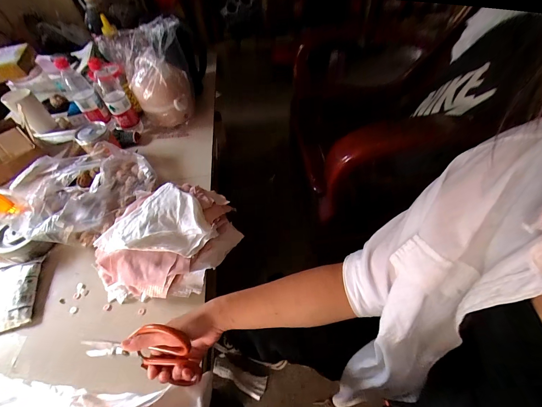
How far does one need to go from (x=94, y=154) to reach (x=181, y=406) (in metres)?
0.610

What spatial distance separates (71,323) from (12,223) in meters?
0.239

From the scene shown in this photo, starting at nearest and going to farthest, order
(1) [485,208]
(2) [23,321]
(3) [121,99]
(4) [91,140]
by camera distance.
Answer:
1. (1) [485,208]
2. (2) [23,321]
3. (4) [91,140]
4. (3) [121,99]

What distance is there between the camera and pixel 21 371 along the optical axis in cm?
42.9

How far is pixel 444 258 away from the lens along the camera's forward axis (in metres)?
0.263

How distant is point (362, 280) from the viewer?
354 millimetres

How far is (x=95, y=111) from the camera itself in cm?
73.9

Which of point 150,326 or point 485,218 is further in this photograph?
point 150,326

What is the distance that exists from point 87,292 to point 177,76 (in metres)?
0.593

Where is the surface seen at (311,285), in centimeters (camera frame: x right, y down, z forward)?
(6.4, 12.9, 38.6)

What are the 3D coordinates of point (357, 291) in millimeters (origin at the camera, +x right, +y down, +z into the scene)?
(125, 128, 358)

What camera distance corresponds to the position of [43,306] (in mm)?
490

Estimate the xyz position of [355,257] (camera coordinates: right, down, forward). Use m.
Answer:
(0.129, 0.083, 0.377)

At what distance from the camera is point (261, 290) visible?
1.273ft

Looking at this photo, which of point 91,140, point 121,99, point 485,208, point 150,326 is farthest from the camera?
point 121,99

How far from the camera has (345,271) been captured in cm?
38.1

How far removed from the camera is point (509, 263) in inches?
8.49

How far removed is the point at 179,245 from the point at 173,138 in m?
0.394

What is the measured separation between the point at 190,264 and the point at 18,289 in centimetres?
33.7

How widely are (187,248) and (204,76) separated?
0.738 metres

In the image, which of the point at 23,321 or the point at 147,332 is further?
the point at 23,321

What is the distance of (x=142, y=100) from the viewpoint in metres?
0.717

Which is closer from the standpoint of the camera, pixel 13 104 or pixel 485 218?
pixel 485 218
